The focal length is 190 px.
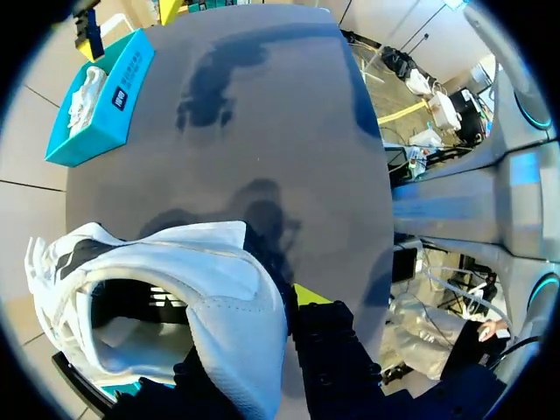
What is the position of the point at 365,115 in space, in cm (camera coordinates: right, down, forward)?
(21.8, -24.6, 37.9)

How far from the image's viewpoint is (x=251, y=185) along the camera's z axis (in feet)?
1.155

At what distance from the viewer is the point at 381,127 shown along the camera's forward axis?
1.224 meters

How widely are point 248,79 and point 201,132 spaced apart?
0.581 ft

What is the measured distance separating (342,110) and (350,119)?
0.028m

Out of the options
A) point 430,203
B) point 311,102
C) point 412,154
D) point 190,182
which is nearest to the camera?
point 190,182

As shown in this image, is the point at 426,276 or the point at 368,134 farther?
the point at 426,276

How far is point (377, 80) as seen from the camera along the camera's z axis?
1237 mm

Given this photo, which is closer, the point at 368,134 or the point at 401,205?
the point at 368,134

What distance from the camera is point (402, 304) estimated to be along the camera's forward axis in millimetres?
997

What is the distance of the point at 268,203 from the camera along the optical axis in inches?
13.96

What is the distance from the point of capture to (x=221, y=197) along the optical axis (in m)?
0.346

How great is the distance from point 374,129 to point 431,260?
5.302 ft

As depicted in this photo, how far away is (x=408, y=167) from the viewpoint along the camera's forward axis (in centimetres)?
85.7

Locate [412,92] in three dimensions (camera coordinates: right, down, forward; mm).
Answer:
(1488, -1352, 1296)

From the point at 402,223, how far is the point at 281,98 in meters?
0.694

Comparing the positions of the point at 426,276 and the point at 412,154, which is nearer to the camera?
the point at 412,154

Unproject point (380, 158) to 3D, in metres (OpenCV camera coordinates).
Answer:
(0.243, -0.132, 0.380)

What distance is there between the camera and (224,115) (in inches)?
13.72

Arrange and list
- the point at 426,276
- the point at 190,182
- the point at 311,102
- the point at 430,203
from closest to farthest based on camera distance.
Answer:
the point at 190,182 → the point at 311,102 → the point at 430,203 → the point at 426,276

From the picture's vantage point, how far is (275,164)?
35.7 centimetres

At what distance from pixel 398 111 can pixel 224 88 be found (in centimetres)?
167.6

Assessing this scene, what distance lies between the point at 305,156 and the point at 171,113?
331 mm
